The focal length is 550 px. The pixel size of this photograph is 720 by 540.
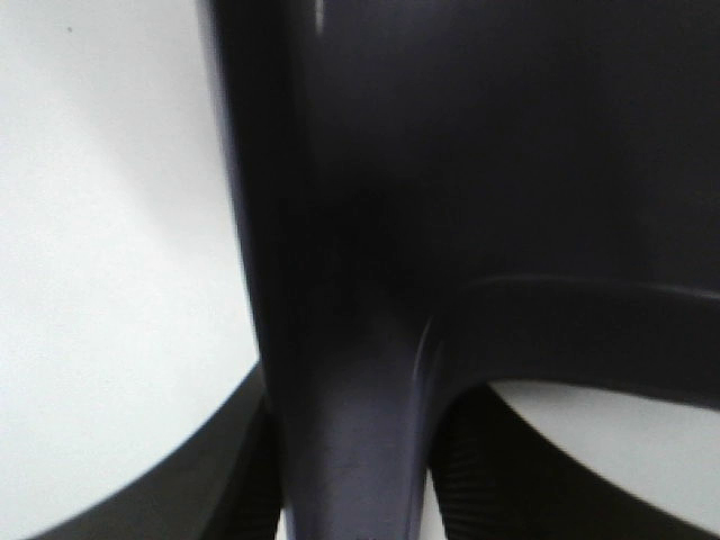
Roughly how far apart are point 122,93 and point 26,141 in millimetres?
33

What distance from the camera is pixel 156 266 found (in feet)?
0.487

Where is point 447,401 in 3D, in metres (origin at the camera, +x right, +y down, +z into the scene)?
(0.016, 0.028, 0.101)

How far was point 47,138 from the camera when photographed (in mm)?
129

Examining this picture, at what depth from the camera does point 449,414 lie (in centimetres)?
9.9

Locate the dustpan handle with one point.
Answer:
[350,416]

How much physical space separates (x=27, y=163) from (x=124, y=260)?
0.033 meters

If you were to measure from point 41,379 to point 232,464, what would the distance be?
173 millimetres

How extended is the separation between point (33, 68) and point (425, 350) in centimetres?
11.0

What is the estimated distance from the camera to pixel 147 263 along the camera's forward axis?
0.149 meters

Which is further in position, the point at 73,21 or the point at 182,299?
the point at 182,299

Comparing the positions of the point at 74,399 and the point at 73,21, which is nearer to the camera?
the point at 73,21

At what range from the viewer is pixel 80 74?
0.116 metres

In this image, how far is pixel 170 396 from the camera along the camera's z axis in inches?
7.56

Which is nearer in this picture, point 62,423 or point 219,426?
point 219,426

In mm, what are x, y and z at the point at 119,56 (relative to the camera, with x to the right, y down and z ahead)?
(-47, -37, 111)

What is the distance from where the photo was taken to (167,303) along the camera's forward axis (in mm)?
157

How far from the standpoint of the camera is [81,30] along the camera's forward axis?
0.109 m
